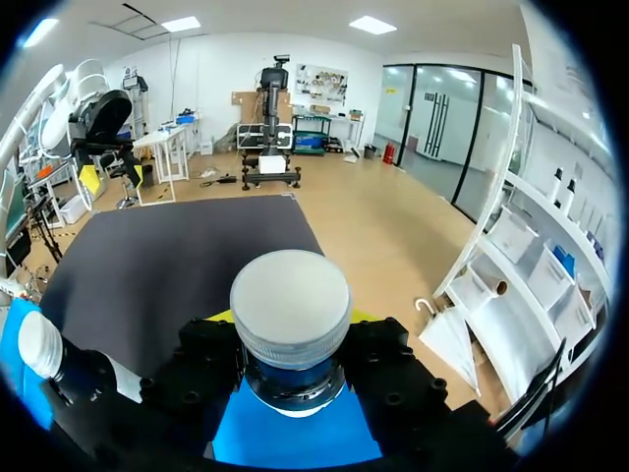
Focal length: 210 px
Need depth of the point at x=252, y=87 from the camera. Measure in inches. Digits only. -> 124.3
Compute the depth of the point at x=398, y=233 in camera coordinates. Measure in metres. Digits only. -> 1.895
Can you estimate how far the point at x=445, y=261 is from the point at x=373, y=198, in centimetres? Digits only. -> 119.8
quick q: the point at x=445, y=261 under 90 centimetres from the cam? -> no
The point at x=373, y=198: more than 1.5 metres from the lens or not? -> yes
